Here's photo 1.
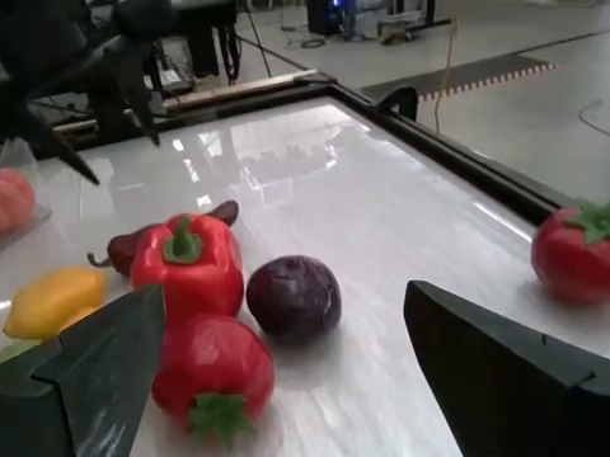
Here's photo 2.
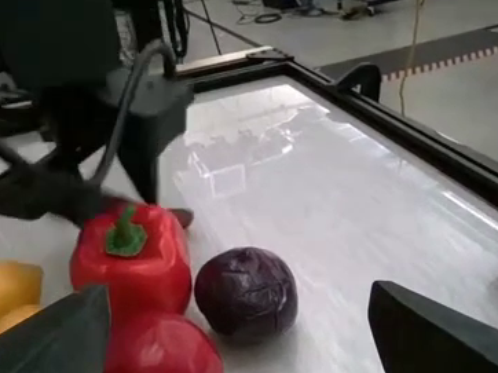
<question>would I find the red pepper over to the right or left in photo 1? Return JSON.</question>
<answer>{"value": "left"}</answer>
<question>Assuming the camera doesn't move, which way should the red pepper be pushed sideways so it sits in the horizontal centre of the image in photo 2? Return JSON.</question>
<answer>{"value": "right"}</answer>
